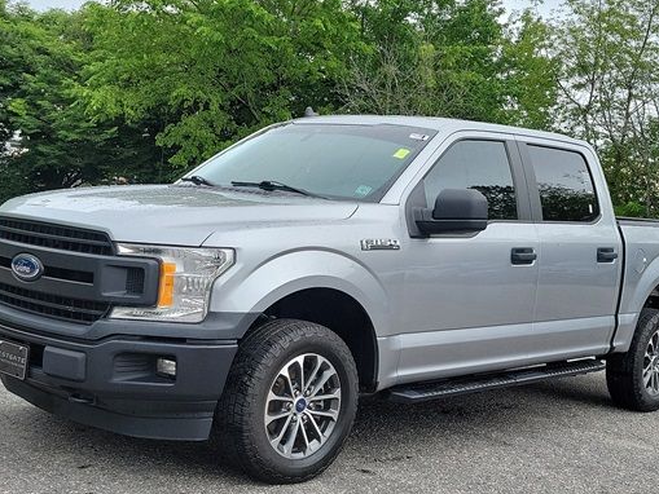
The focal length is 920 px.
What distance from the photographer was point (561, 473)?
16.4ft

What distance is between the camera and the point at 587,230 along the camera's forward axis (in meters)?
6.23

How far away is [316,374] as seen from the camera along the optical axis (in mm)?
4504

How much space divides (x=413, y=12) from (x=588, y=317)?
2956 centimetres

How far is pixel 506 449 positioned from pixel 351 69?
24.8 meters

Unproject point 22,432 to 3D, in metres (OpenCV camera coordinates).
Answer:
(-1.65, 1.00, 4.97)

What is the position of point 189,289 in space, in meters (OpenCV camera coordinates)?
(-0.62, 0.19, 4.11)

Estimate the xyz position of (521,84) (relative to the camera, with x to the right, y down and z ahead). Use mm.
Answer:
(6361, -5393, 30362)

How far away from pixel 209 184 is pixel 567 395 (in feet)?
11.5

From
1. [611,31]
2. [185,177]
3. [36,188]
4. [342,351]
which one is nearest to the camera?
[342,351]

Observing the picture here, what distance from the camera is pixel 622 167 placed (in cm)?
2759

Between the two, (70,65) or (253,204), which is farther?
(70,65)

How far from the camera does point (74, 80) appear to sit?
32.7 meters

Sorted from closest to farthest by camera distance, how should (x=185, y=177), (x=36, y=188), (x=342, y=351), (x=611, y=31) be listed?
(x=342, y=351) → (x=185, y=177) → (x=611, y=31) → (x=36, y=188)

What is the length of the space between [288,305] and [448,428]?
1695mm

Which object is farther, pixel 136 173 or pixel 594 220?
pixel 136 173

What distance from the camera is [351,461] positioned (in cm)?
495

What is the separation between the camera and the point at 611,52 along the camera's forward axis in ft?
88.5

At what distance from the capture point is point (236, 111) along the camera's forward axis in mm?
31114

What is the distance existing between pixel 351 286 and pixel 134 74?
25640 mm

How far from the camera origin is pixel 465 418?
6.16 metres

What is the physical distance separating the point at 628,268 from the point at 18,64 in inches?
1218

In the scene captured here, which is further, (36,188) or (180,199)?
(36,188)
